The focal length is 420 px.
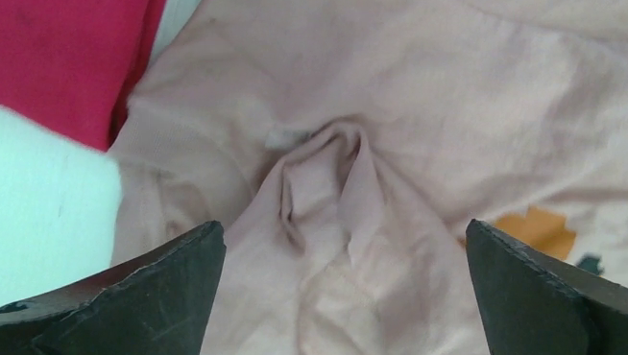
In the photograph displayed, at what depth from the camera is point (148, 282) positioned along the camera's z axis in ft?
0.312

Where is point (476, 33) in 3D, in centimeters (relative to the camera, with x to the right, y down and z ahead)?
(8.1, -7.2, 19.7)

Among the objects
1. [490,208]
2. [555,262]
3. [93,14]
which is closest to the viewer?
[555,262]

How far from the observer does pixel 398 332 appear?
0.239 metres

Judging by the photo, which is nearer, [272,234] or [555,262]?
[555,262]

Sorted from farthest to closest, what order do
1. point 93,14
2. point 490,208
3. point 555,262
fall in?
point 490,208 > point 93,14 > point 555,262

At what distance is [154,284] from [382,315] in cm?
16.8

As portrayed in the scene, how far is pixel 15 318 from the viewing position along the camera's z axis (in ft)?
0.218

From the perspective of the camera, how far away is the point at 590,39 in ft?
0.638

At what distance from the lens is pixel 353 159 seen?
0.704ft

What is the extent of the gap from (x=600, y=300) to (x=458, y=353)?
0.194 metres

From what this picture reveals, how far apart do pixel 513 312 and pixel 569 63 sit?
15.2 centimetres

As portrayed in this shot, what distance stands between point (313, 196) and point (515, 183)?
0.358 ft

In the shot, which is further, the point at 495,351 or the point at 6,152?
the point at 6,152

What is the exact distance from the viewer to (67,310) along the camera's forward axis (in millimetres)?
74

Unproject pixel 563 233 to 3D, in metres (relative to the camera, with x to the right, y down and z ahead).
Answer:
(0.141, 0.032, 0.220)

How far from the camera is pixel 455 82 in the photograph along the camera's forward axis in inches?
7.98

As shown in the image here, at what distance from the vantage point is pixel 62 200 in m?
0.225

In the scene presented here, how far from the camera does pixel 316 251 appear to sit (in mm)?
228

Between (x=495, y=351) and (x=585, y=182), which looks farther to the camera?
(x=585, y=182)

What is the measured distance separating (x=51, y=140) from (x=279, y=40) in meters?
0.127

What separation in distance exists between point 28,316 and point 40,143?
18.2 centimetres

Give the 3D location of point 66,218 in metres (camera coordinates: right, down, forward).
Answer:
(-0.129, 0.021, 0.226)
